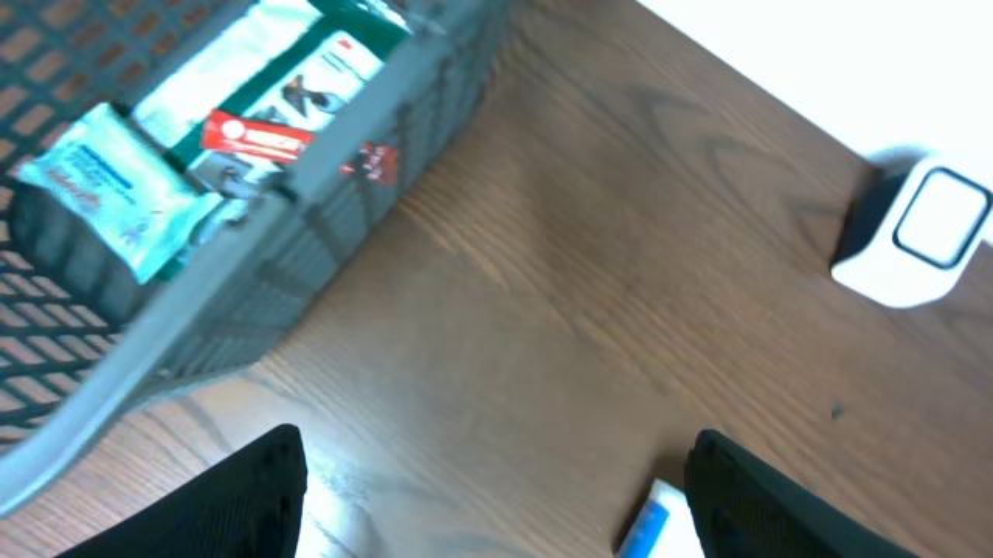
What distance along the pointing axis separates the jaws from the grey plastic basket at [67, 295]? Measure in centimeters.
Roughly 26.2 cm ahead of the tips.
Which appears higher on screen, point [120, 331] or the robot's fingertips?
In the picture, point [120, 331] appears higher than the robot's fingertips.
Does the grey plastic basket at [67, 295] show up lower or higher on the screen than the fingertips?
The grey plastic basket at [67, 295] is higher in the camera image.
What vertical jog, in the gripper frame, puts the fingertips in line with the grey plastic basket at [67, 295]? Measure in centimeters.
Move 10.4 cm down.
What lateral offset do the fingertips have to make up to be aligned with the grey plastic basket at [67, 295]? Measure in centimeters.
32.7 cm left or so.
